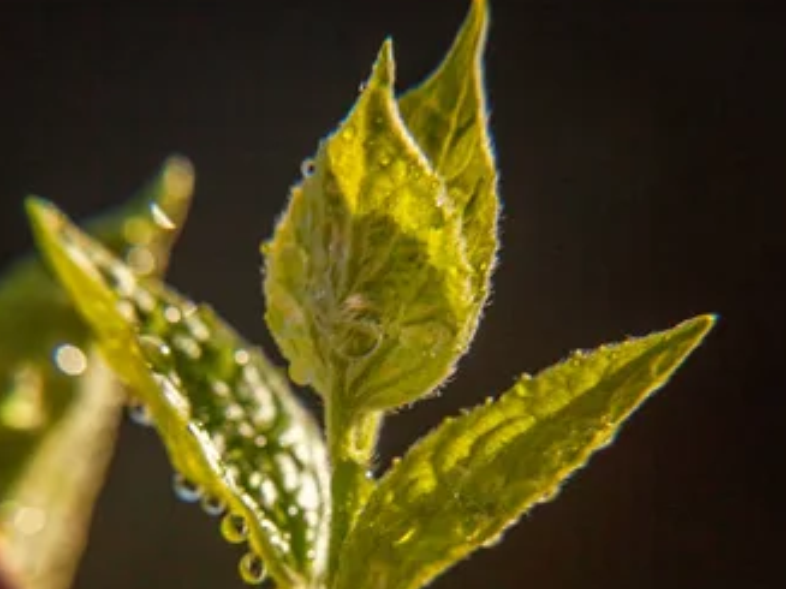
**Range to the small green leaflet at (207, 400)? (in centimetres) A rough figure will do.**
About 11 cm.

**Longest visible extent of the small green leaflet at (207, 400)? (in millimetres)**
About 20 mm.

